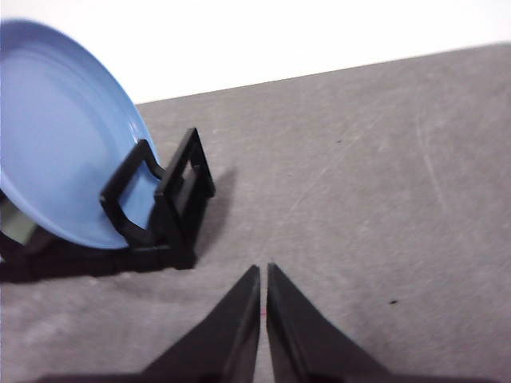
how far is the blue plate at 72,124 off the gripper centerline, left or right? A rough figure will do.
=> Left: 173 mm.
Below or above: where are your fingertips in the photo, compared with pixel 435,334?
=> Above.
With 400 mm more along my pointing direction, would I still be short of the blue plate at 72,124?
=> No.
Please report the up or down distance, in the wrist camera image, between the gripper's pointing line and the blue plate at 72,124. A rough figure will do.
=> Up: 9 mm.
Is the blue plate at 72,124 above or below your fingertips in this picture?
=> Above.
